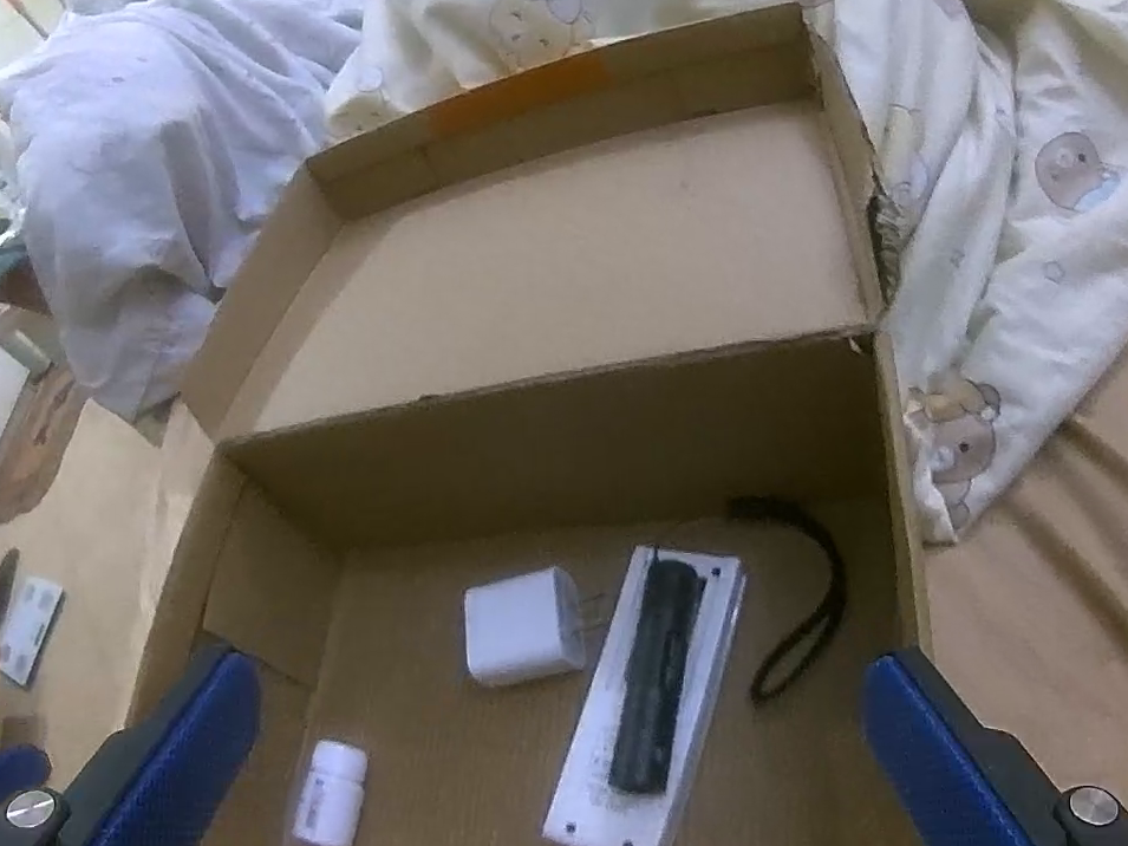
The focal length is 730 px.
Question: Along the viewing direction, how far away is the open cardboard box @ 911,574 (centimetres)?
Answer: About 16 cm.

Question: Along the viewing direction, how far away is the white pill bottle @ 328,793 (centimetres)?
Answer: About 28 cm.

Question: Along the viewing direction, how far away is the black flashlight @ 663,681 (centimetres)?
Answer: About 24 cm.

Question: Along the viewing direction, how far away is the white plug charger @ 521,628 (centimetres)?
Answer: About 28 cm.

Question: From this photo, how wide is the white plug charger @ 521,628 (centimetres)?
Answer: About 5 cm.

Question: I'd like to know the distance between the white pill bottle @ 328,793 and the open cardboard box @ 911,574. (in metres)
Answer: About 0.25 m.

